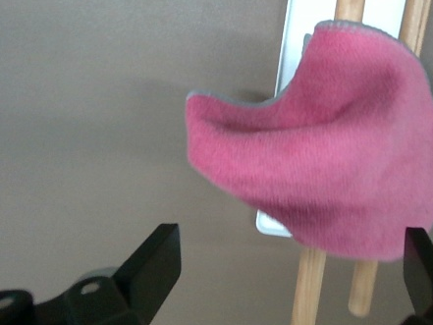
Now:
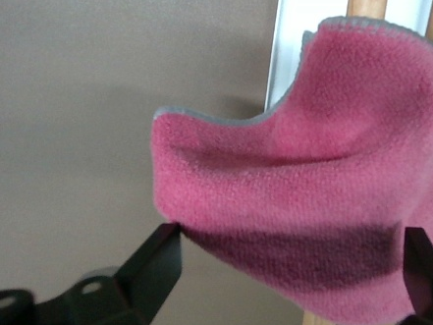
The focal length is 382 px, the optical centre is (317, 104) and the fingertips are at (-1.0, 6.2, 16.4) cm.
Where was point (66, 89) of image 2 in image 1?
[110, 82]
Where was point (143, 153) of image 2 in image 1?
[172, 137]
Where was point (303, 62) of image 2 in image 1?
[303, 55]
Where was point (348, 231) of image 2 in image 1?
[332, 175]
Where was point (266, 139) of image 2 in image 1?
[273, 117]
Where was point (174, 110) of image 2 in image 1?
[202, 93]
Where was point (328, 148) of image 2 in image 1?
[319, 118]
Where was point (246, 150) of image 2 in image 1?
[258, 125]
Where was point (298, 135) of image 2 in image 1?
[298, 109]
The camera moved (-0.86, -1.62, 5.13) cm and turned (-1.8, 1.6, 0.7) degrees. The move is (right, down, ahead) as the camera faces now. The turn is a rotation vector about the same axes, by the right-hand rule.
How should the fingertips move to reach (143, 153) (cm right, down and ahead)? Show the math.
Match in image 1: (172, 137)
Lens distortion: small
With the camera's turn undone = (172, 137) rotated by (1.8, -1.6, -0.7) degrees = (160, 127)
Disparity in y = 127 - 153 = -26 px
Pixels from centre = 127 - 104 = 23 px
Depth = (focal length × move down - pixels from centre × move ahead) / disparity = (382 × (-1.62) - 23 × 5.13) / (-26) = (-618.84 - 117.99) / (-26) = -736.83 / (-26) = 28.3 cm
Right of the camera = (x - centre x) × depth / focal length = (143 - 317) × 28.3 / 382 = -12.9 cm
Down from the camera = (y - centre y) × depth / focal length = (153 - 104) × 28.3 / 382 = 3.6 cm
Offset = (right, down, depth) - fingertips = (-12.9, 3.6, 28.3) - (-1.0, 6.2, 16.4) = (-11.9, -2.6, 11.9) cm
Would closing now pinch that exact spot? no
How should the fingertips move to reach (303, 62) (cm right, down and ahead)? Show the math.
Match in image 1: (303, 55)
Lens distortion: small
With the camera's turn undone = (303, 55) rotated by (1.8, -1.6, -0.7) degrees = (292, 43)
Disparity in y = 43 - 62 = -19 px
Pixels from centre = 43 - 104 = -61 px
Depth = (focal length × move down - pixels from centre × move ahead) / disparity = (382 × (-1.62) - (-61) × 5.13) / (-19) = (-618.84 - (-312.93)) / (-19) = -305.91 / (-19) = 16.1 cm
Right of the camera = (x - centre x) × depth / focal length = (303 - 317) × 16.1 / 382 = -0.6 cm
Down from the camera = (y - centre y) × depth / focal length = (62 - 104) × 16.1 / 382 = -1.8 cm
Offset = (right, down, depth) - fingertips = (-0.6, -1.8, 16.1) - (-1.0, 6.2, 16.4) = (0.4, -8.0, -0.3) cm
Would closing now pinch that exact spot? no
